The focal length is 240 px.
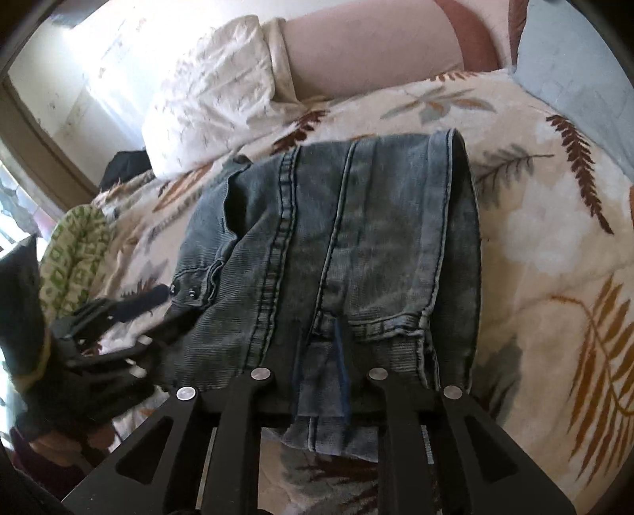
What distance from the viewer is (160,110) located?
0.381 m

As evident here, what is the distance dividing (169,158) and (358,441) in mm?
559

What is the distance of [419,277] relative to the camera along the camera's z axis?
4.33 inches

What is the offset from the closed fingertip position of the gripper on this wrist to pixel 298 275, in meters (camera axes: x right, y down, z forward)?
(-0.010, -0.031, 0.003)

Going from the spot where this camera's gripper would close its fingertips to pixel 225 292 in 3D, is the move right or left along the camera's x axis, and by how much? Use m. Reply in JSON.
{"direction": "left", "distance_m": 0.054}

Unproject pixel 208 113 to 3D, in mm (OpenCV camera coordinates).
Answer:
(-195, -276, 353)

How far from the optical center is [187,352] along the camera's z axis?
123mm

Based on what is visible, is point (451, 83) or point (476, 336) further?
point (451, 83)

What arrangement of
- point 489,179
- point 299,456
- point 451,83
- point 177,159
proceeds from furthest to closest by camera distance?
point 177,159, point 451,83, point 489,179, point 299,456

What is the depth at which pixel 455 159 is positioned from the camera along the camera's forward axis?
12.1cm

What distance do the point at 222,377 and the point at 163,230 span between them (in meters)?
0.331

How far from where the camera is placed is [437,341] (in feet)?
0.315

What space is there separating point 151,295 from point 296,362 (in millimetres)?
155

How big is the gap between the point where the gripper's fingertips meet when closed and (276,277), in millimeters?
37

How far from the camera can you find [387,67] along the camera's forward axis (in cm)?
32.6

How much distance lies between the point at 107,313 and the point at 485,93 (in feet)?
1.759

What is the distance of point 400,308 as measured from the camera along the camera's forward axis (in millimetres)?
104

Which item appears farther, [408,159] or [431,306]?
[408,159]

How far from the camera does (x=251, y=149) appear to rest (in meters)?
0.371

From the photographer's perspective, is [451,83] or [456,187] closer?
[456,187]

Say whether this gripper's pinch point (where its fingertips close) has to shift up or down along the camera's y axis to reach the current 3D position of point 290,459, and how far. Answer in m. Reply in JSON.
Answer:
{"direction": "down", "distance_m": 0.083}

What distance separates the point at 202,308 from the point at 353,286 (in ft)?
0.319

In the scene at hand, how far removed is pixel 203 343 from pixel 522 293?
19.5 centimetres

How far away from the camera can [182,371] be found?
116 millimetres

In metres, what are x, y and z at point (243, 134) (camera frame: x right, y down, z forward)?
(-0.127, -0.233, 0.380)

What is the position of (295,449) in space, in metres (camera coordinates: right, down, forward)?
(-0.012, 0.112, 0.117)

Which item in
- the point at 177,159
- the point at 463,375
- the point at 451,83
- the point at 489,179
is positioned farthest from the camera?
the point at 177,159
